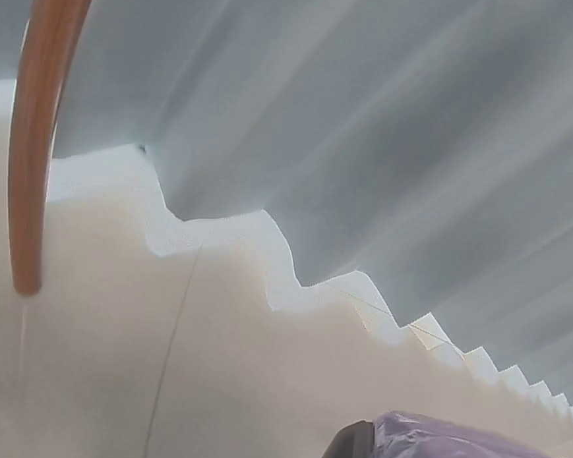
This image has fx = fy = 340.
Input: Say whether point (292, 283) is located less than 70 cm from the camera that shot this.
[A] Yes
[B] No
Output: [A]
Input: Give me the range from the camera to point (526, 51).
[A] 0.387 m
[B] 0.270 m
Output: [B]
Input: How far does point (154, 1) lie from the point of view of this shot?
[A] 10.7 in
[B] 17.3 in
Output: [A]
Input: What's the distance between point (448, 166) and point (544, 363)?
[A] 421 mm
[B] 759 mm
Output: [B]
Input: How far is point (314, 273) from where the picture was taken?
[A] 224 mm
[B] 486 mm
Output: [B]
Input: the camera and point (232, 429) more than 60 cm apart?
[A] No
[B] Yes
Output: [A]
